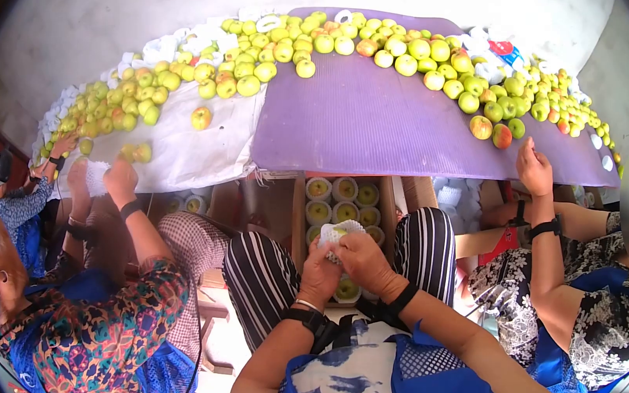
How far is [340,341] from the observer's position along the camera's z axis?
0.36 m

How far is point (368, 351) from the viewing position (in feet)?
0.95

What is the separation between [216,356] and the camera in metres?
0.72

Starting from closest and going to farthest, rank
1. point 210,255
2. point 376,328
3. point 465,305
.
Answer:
point 376,328
point 210,255
point 465,305

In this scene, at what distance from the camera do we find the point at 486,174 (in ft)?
1.56

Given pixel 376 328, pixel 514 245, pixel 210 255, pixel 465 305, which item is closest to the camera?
pixel 376 328

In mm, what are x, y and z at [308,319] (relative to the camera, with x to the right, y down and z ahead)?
(-11, 202, 356)

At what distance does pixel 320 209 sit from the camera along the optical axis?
74.4cm

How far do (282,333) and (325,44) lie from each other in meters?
0.77

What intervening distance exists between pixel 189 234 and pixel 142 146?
1.099 feet

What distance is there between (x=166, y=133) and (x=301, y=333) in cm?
65.3

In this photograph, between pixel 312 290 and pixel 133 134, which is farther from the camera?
pixel 133 134

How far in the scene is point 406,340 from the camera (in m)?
0.28

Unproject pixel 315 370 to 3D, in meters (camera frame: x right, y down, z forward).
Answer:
(0.000, 0.233, 0.259)

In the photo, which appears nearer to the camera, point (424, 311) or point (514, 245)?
point (424, 311)

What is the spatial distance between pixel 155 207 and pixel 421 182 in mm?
976

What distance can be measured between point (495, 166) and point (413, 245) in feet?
1.07

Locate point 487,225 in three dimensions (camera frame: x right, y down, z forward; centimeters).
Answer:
(59.4, 9.2, 65.9)

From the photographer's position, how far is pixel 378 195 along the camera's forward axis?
79.6cm

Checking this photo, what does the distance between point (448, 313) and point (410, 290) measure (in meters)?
0.10

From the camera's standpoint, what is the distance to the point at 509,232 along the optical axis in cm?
61.7

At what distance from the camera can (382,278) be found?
1.244 feet

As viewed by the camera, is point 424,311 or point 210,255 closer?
point 424,311
